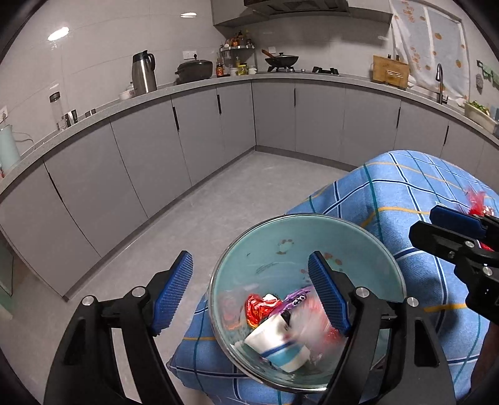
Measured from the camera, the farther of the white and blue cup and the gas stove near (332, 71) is the gas stove.
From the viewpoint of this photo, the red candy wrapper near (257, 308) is 0.28 meters away.
